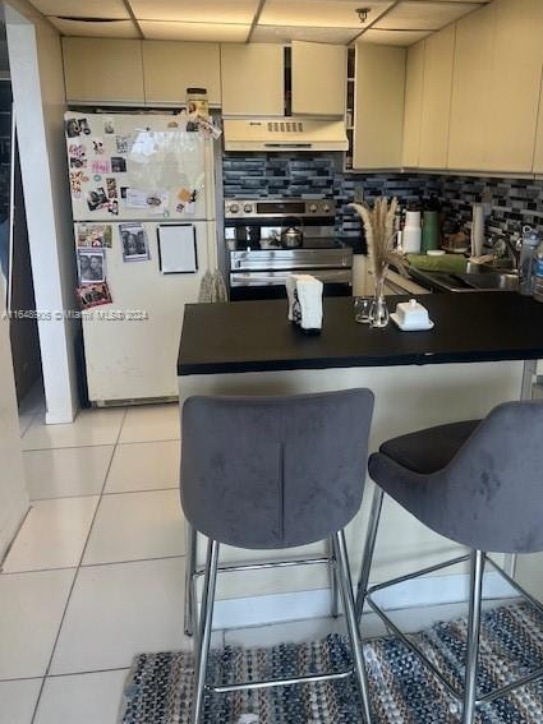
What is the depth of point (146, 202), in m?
3.305
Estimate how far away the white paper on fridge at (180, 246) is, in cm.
338.9
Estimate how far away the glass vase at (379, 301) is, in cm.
187.3
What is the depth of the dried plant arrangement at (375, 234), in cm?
170.3
